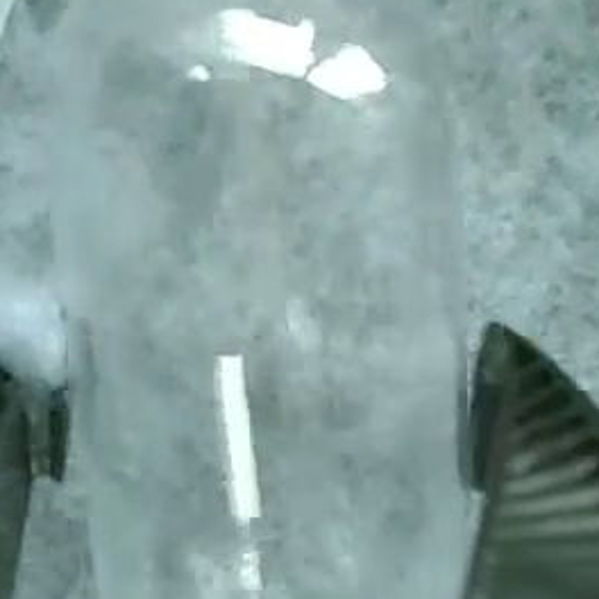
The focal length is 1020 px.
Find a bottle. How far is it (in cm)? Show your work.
Location: (255, 187)
Opposite edges: (58, 247), (454, 218)
Apparent span = √((454 − 58)² + (247 − 218)²) = 397 px
Real span ≈ 5.3 cm
Distance = focal length × real span ÷ apparent span = 1020 × 5.3 ÷ 397 = 13.6 cm
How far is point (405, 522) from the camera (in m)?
0.137
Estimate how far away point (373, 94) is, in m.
0.133
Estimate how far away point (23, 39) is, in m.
0.127
